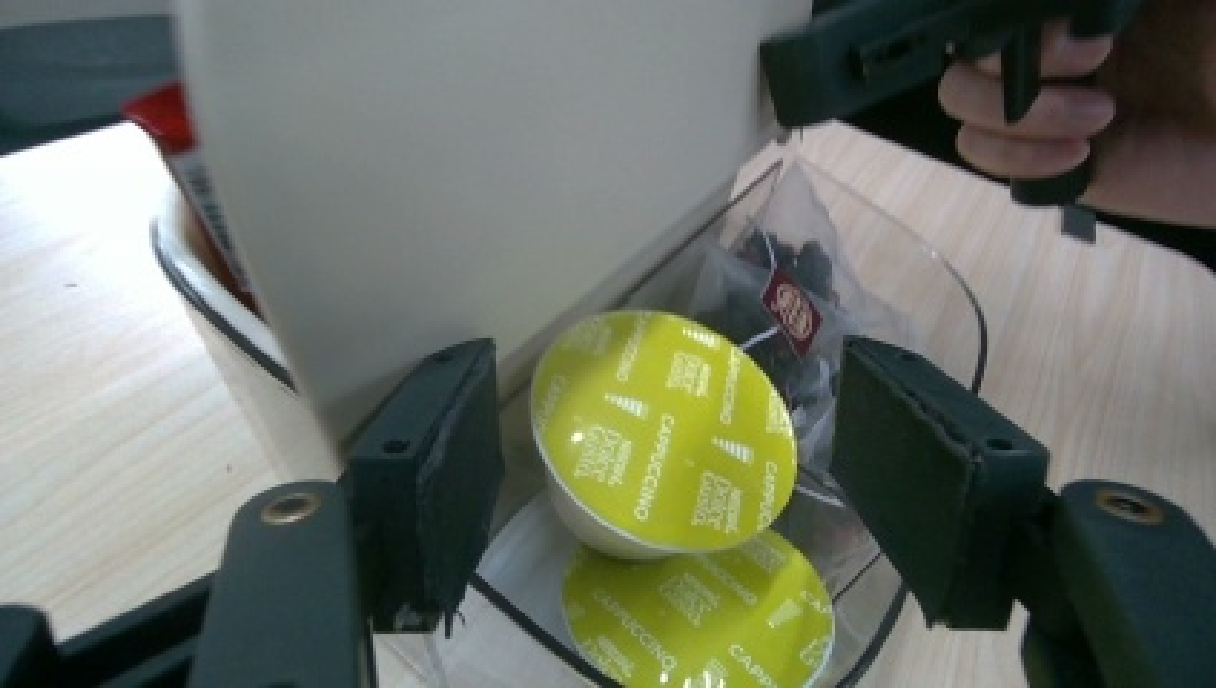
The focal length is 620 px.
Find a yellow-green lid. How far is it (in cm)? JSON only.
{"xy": [689, 620], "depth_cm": 11.8}
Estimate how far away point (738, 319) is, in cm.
16.5
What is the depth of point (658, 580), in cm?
12.4
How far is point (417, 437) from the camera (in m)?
0.07
